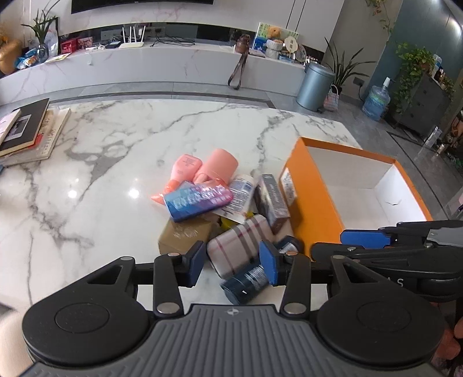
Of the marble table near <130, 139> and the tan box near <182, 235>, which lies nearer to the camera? The tan box.
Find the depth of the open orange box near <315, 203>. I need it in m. 0.304 meters.
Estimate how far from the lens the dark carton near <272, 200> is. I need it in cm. 33.3 centimeters.
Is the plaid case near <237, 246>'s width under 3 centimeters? No.
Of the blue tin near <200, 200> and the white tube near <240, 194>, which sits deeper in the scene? The white tube.
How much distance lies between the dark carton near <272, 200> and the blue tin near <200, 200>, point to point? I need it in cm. 11.2 centimeters.
